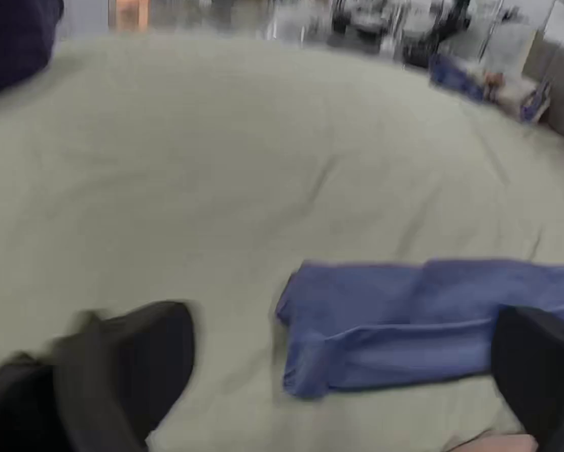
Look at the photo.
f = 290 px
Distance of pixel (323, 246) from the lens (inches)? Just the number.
11.1
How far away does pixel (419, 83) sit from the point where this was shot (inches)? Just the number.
29.8
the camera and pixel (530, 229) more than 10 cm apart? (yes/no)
Yes.
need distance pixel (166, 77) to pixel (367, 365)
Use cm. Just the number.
60.4
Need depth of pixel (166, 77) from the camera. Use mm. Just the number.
524
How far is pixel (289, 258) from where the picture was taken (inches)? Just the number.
10.5
